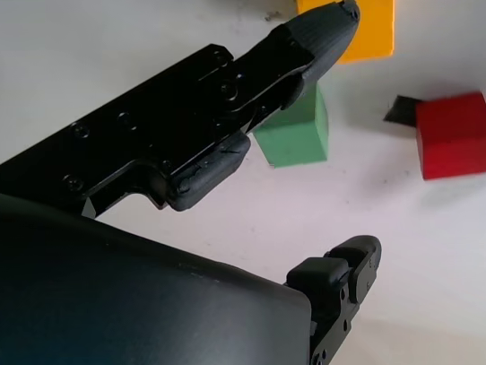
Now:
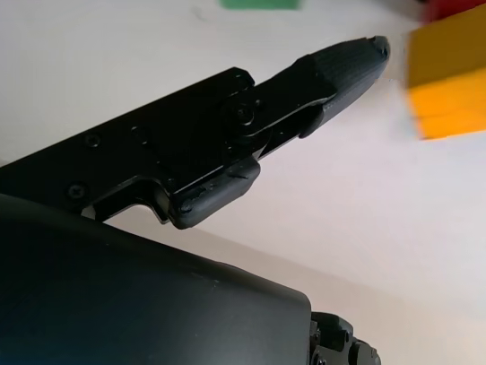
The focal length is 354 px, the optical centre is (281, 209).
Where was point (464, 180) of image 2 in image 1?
[483, 234]
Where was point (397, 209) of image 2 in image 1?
[430, 264]
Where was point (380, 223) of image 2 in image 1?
[417, 277]
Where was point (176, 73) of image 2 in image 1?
[226, 196]
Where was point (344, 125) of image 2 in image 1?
[369, 210]
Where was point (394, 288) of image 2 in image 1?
[444, 329]
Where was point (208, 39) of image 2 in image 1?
[250, 172]
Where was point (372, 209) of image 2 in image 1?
[407, 267]
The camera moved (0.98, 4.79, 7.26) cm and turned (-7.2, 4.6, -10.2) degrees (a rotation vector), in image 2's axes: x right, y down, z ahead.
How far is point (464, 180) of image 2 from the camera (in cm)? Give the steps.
Match in image 1: (483, 234)
Lens distortion: small
With the camera's turn undone = (483, 234) rotated by (7.2, -4.6, 10.2) degrees = (442, 221)
Shift in y = 221 - 180 = 41 px
Pixels from centre = 221 - 209 = 12 px
Depth = (focal length * move down - pixels from centre * move ahead) / shift = (354 * 4.79 - 12 * 7.26) / 41 = (1695.66 - 87.12) / 41 = 1608.54 / 41 = 39.2 cm
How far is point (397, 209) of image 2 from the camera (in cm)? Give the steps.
Match in image 1: (430, 264)
Lens distortion: small
With the camera's turn undone = (430, 264) rotated by (7.2, -4.6, 10.2) degrees = (388, 240)
Shift in y = 240 - 209 = 31 px
Pixels from centre = 240 - 209 = 31 px
Depth = (focal length * move down - pixels from centre * move ahead) / shift = (354 * 4.79 - 31 * 7.26) / 31 = (1695.66 - 225.06) / 31 = 1470.6 / 31 = 47.4 cm
